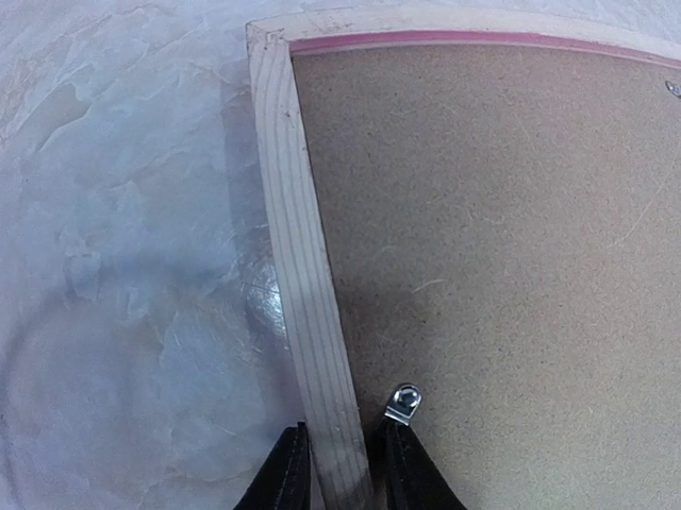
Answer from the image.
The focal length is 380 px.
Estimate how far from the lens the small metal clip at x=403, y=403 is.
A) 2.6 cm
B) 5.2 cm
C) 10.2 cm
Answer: C
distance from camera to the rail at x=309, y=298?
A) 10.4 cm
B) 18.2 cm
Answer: A
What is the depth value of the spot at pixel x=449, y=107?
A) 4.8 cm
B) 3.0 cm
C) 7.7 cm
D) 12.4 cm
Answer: D
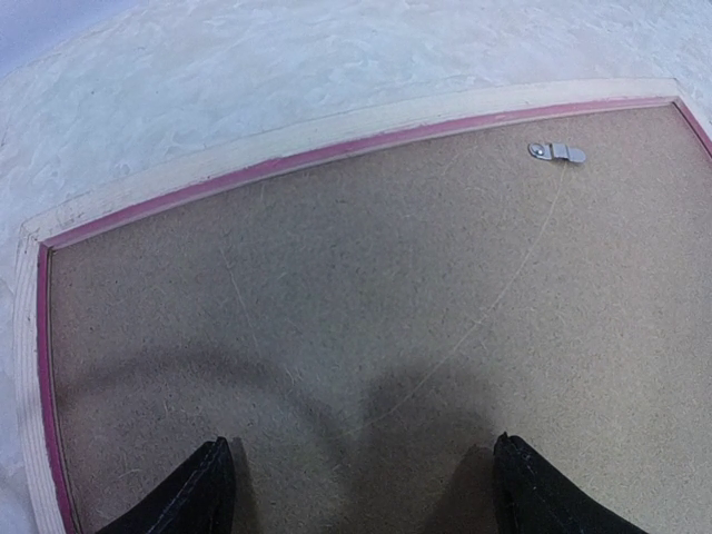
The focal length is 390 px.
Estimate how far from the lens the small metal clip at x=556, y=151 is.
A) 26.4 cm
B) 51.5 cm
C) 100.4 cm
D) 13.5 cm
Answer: D
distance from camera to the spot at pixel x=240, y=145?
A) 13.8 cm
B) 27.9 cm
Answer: A
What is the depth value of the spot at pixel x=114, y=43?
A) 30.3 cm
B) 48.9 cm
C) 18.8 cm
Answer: C
